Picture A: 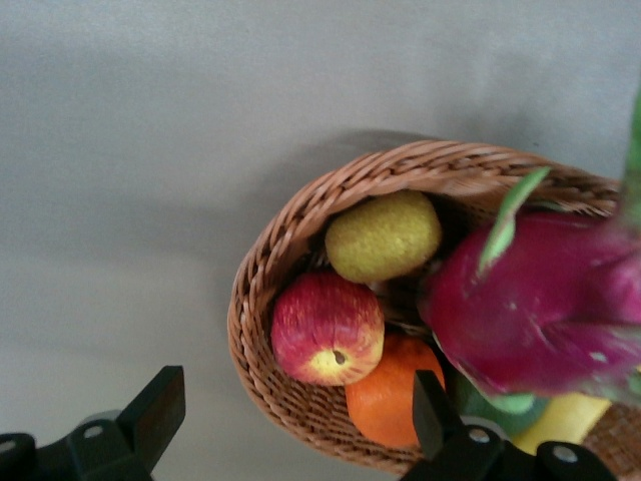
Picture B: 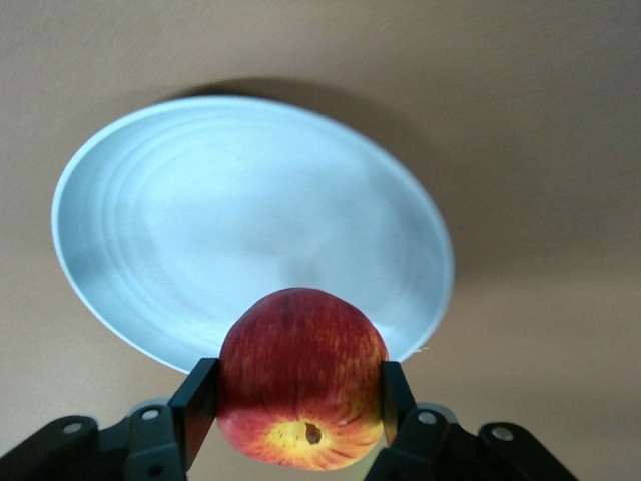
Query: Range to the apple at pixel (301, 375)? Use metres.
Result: 0.134
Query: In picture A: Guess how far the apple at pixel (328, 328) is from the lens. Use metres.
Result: 0.218
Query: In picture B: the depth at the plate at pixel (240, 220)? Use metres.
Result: 0.203
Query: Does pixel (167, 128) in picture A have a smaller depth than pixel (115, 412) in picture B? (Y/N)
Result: Y
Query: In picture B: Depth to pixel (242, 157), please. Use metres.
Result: 0.179
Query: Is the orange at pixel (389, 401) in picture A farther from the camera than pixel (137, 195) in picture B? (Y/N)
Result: Y
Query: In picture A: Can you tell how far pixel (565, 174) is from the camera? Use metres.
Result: 0.192
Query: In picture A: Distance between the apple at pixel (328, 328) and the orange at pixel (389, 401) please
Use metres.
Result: 0.070
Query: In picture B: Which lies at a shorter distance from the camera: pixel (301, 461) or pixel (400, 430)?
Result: pixel (400, 430)
